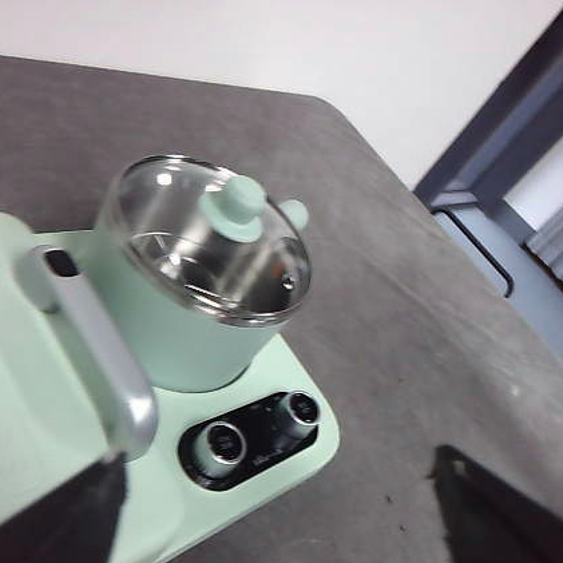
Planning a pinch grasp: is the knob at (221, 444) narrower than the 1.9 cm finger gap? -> no
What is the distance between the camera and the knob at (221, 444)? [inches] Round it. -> 16 in
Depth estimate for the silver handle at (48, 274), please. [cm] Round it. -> 35 cm
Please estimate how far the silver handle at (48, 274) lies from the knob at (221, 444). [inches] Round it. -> 6 in
